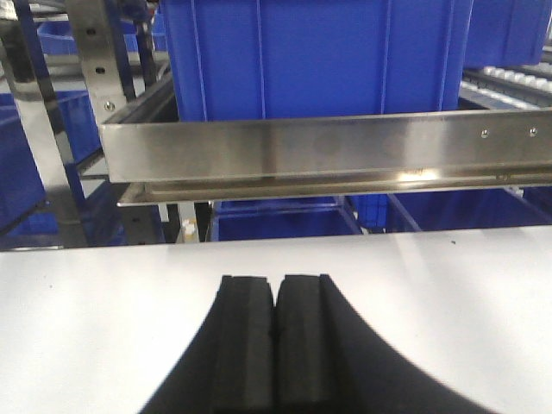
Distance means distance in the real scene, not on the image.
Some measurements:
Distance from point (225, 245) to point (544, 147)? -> 0.423 meters.
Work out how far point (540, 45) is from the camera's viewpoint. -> 1.028 meters.
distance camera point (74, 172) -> 0.639 meters.
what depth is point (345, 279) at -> 0.514 meters.
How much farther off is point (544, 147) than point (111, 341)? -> 0.093 meters.
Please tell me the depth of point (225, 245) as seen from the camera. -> 0.569 meters.
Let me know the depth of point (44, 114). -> 0.562 meters.
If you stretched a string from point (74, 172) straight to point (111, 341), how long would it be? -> 0.298 meters.
